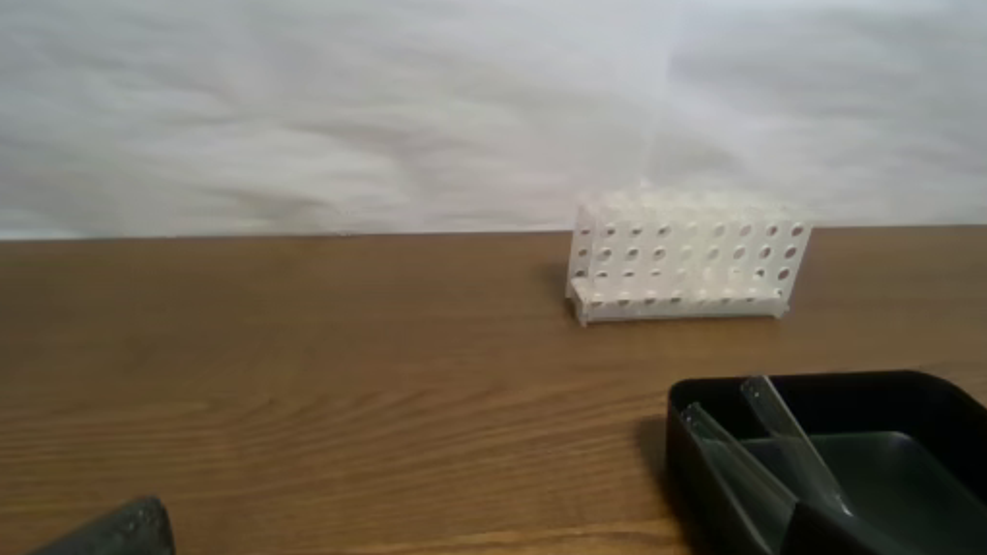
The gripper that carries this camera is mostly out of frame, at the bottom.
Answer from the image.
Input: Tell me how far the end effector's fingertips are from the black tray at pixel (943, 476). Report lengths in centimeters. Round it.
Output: About 39 centimetres
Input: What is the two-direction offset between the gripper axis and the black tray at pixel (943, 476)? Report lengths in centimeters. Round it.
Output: Right 26 centimetres, down 18 centimetres
